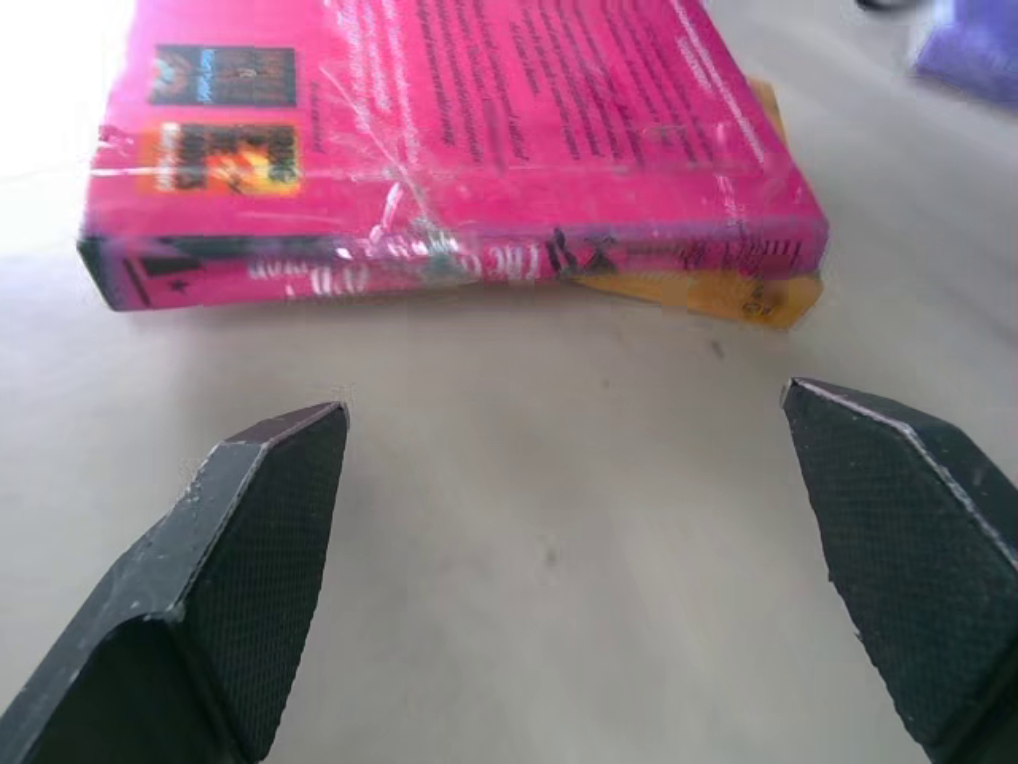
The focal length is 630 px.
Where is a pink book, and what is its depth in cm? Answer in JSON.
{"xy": [298, 147], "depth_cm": 16.3}
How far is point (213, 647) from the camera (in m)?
0.060
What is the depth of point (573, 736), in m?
0.135
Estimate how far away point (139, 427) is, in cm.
15.8
